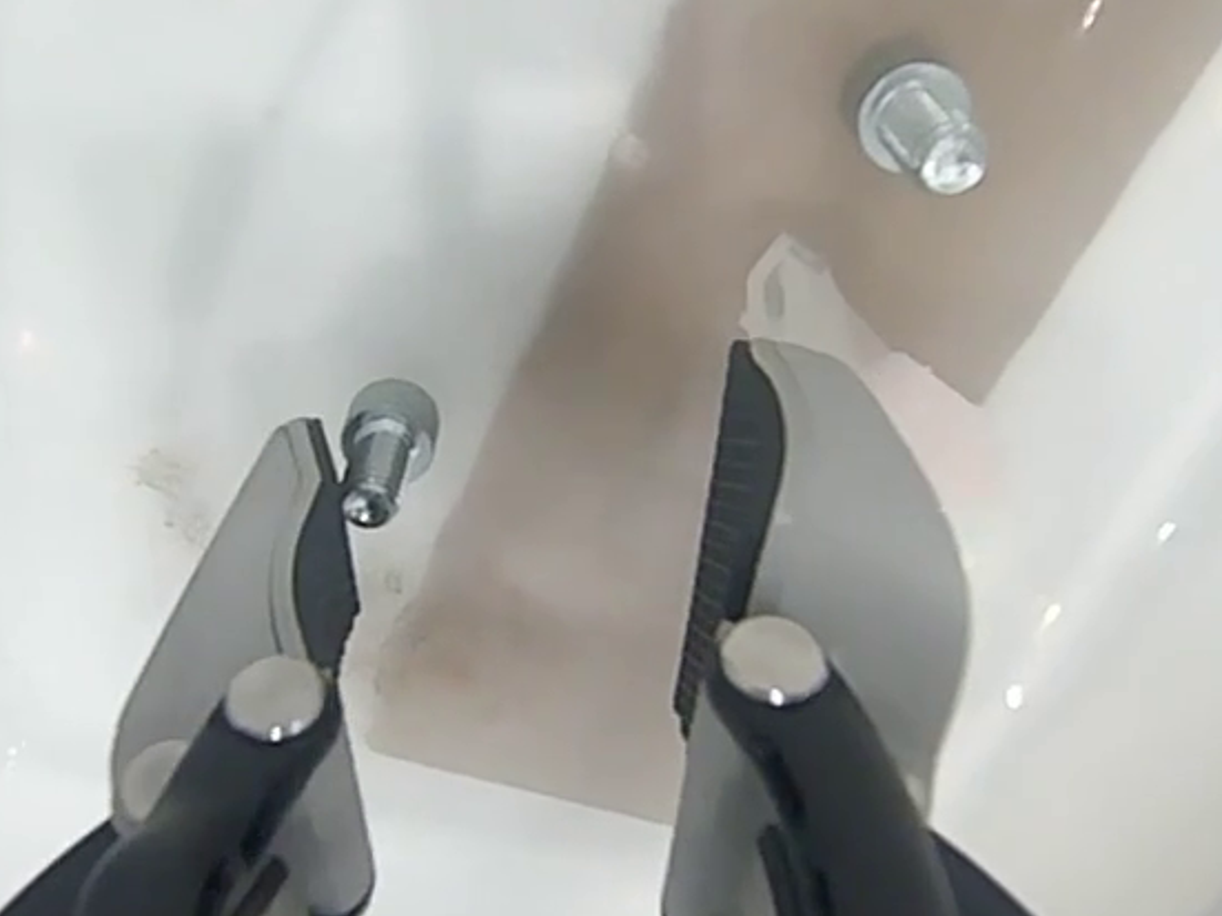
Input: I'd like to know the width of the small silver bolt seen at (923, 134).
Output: 1.2 cm
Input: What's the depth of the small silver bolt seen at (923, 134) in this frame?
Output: 11.3 cm
